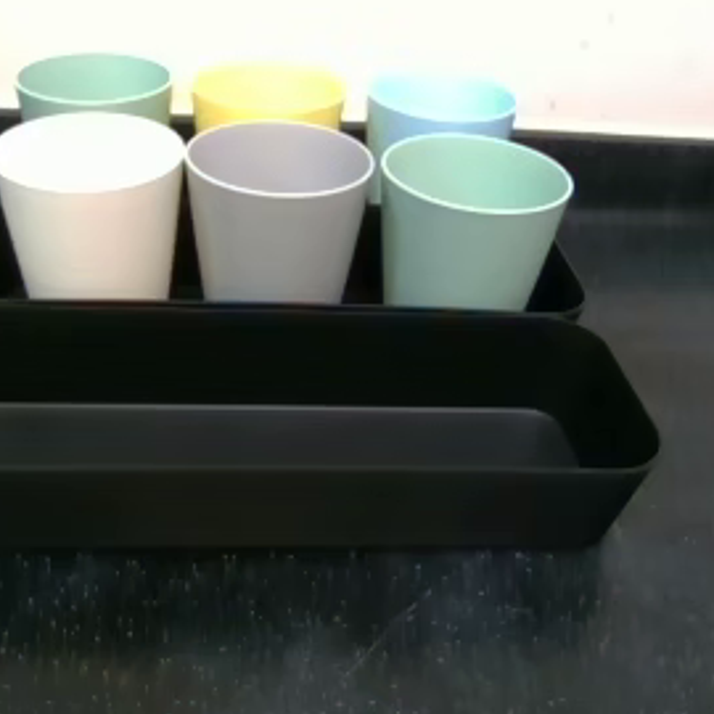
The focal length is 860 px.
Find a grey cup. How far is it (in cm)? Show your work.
Location: (281, 173)
Endpoints: (190, 210), (362, 214)
Apparent span = √((362 − 190)² + (214 − 210)²) = 172 px
Real span ≈ 6.9 cm
Depth = focal length × real span ÷ apparent span = 860 × 6.9 ÷ 172 = 34.5 cm
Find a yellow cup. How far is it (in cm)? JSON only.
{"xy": [281, 80], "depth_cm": 44.2}
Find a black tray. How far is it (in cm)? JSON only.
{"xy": [75, 424], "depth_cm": 33.3}
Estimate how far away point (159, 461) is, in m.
0.319
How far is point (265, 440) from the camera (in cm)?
33.4
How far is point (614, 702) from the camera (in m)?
0.252
